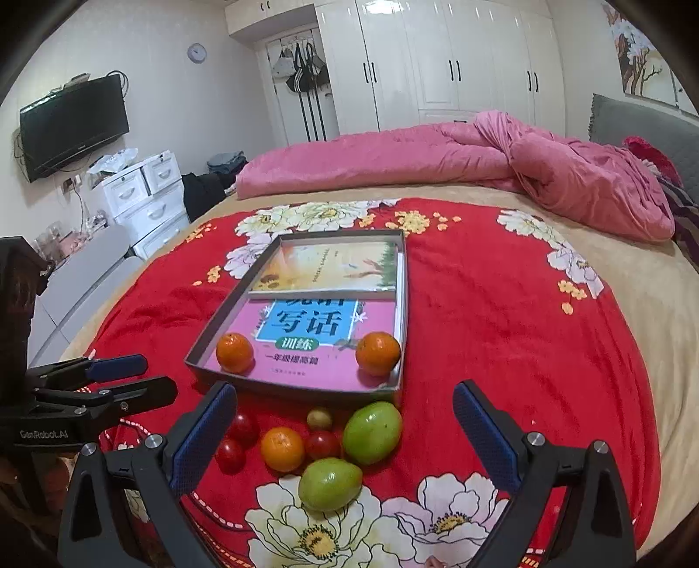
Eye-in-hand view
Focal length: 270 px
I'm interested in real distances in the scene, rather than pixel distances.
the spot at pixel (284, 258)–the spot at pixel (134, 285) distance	37.1 centimetres
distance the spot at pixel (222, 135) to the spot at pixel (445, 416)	284.2 centimetres
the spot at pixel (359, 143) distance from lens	82.5 centimetres
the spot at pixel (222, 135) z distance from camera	202.7 centimetres
